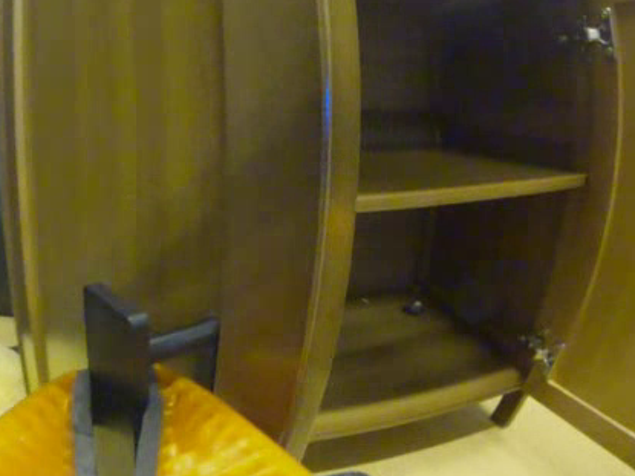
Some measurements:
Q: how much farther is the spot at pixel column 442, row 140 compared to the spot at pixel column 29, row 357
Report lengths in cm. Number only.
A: 46.2
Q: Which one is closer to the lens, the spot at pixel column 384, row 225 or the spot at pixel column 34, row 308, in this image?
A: spot at pixel column 34, row 308
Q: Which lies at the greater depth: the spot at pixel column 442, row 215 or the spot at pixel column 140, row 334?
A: spot at pixel column 442, row 215
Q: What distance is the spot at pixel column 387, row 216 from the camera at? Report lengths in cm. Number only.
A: 91.3
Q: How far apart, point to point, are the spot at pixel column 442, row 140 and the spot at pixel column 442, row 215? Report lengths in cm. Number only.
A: 15.0
